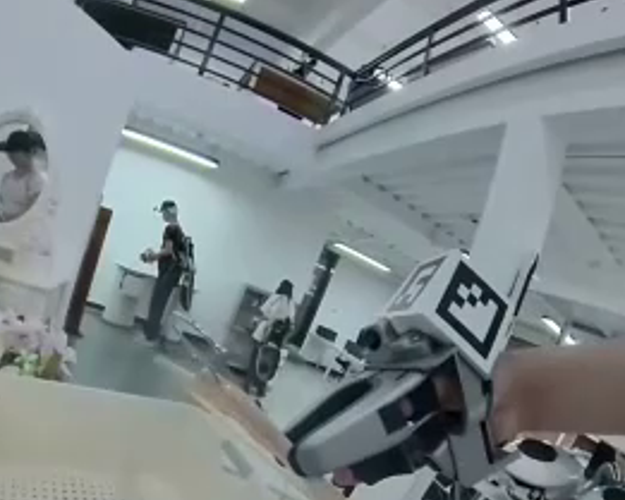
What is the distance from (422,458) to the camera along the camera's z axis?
25.9cm

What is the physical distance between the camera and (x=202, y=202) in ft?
14.49

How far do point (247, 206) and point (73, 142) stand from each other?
3.02 metres

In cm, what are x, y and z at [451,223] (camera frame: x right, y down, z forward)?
(159.0, -33.0, 446.2)

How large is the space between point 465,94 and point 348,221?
314.8 cm

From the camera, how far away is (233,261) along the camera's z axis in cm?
461.8

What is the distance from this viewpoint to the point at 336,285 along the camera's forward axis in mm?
5285

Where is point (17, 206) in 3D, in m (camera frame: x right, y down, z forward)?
(-1.522, -0.331, 1.554)

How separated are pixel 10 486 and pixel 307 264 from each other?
4876 millimetres

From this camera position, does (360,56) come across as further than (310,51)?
Yes

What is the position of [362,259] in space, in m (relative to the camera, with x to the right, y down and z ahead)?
(0.713, 0.129, 5.482)

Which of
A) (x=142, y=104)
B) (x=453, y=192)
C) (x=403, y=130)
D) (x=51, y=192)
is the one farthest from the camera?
(x=453, y=192)

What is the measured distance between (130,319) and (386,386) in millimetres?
4206

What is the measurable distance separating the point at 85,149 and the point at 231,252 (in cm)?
289.9

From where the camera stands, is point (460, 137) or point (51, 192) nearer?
point (51, 192)

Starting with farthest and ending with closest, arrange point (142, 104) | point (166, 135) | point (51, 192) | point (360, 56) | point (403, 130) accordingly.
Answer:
point (360, 56) → point (166, 135) → point (142, 104) → point (403, 130) → point (51, 192)

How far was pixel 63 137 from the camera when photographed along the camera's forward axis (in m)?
1.70

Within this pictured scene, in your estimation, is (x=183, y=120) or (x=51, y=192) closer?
(x=51, y=192)

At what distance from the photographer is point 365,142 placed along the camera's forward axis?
3.30 metres

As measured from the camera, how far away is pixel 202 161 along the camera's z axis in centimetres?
428.8

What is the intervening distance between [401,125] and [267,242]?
245.9 cm

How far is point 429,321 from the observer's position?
24.6 cm

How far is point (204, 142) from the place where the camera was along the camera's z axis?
439.8 centimetres
